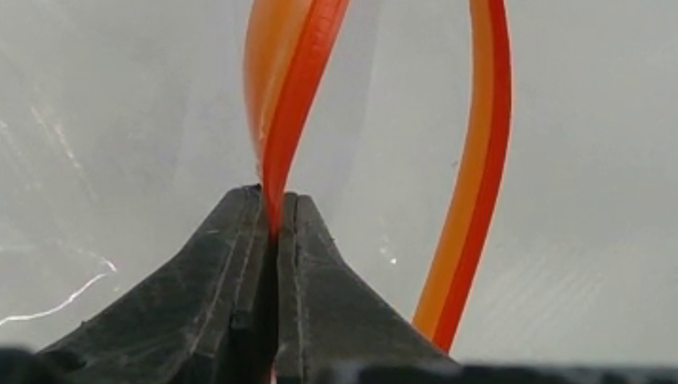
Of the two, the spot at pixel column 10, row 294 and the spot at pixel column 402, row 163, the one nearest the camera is the spot at pixel column 10, row 294.
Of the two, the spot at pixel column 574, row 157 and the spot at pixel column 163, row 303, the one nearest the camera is the spot at pixel column 163, row 303.
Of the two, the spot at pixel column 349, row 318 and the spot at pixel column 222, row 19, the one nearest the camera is the spot at pixel column 349, row 318.
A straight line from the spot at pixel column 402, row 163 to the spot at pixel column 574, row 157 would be 9 centimeters long.
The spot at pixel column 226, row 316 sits 9 centimeters from the camera.
